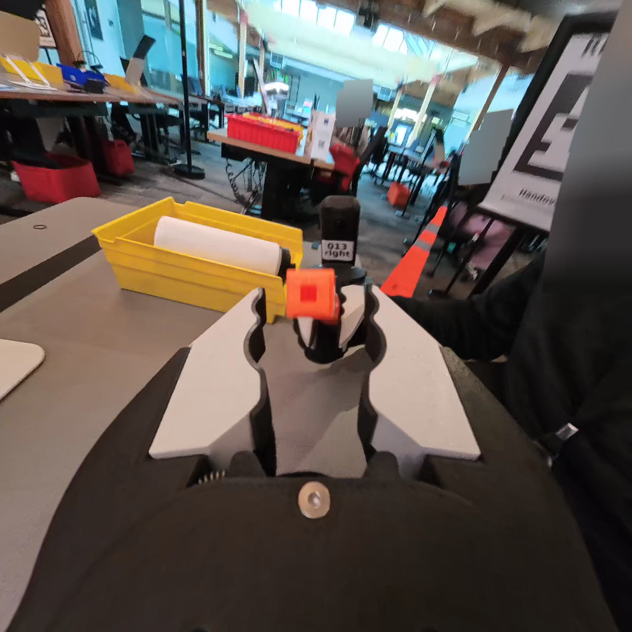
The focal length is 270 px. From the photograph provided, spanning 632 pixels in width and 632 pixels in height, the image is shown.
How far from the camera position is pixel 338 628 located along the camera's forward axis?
0.119 feet

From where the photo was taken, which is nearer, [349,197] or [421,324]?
[349,197]

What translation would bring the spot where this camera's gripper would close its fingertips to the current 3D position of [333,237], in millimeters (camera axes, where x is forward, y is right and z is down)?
(165, 21, -78)

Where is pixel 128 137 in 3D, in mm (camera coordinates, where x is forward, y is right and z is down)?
(3044, -2152, -2054)

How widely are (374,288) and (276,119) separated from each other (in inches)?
100.18

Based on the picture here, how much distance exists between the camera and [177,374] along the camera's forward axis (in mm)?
81

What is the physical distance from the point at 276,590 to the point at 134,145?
4.96m

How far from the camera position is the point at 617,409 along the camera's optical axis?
22.8 cm

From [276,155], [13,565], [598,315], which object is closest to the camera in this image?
[13,565]

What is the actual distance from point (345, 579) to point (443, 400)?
4.7 cm

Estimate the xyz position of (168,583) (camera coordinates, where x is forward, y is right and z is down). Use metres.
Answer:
(0.040, -0.022, 0.040)

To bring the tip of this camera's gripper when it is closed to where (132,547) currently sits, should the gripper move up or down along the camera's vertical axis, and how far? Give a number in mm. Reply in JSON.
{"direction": "down", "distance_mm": 53}

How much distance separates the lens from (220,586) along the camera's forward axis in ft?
0.13

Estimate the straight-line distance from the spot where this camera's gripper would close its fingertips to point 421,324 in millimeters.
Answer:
344

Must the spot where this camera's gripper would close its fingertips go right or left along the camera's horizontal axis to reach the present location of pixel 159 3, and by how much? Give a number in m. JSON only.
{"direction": "left", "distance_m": 2.803}

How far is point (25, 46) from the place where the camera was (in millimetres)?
1694

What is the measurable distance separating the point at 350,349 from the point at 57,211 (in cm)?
72.4

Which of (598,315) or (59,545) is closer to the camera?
(59,545)

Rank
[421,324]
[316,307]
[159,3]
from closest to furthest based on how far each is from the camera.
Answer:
[316,307]
[421,324]
[159,3]

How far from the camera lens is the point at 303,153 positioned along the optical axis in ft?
5.62

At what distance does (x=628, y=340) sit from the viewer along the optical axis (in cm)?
24.2

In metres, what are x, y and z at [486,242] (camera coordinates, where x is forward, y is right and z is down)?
(2.395, 1.536, -0.662)

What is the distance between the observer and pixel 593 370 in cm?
25.6

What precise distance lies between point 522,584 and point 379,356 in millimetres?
59

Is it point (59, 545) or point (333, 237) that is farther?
point (333, 237)

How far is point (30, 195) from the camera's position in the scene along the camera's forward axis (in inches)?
78.70

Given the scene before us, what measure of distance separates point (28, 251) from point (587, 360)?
0.82 meters
